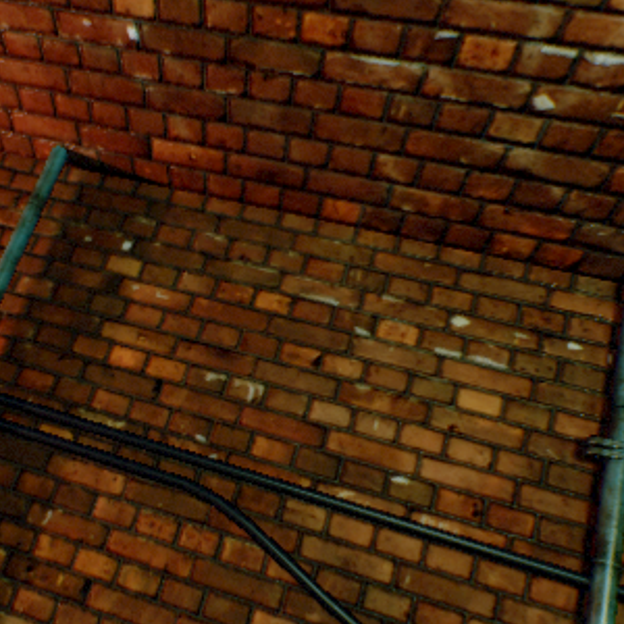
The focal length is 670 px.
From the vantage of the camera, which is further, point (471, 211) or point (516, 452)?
point (471, 211)

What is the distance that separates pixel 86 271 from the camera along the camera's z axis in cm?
257

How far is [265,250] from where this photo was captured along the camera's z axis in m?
2.65

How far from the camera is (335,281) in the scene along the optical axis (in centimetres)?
261

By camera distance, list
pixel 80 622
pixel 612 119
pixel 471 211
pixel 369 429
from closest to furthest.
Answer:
pixel 80 622, pixel 612 119, pixel 369 429, pixel 471 211

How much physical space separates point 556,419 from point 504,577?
1.85ft

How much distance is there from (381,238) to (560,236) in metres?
0.61

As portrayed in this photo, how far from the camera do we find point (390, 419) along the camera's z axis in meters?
2.40

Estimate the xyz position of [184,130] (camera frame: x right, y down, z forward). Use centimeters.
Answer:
(-50, -68, 250)

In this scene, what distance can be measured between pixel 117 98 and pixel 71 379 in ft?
3.51

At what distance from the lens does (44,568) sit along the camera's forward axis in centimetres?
209

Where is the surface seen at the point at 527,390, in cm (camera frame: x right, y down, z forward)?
(71, 28, 247)

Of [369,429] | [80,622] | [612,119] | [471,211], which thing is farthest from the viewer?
[471,211]

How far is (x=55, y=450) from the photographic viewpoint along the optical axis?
2.26 m

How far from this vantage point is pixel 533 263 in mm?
2673

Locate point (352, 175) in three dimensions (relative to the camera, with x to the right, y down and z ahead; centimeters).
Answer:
(12, -49, 252)

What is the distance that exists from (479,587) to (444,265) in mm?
1143

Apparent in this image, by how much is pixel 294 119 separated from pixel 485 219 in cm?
77

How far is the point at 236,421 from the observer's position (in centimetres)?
235

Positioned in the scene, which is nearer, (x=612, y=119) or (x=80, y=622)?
(x=80, y=622)

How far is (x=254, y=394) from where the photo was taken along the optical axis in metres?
2.40

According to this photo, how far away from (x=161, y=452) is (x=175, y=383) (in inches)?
10.6
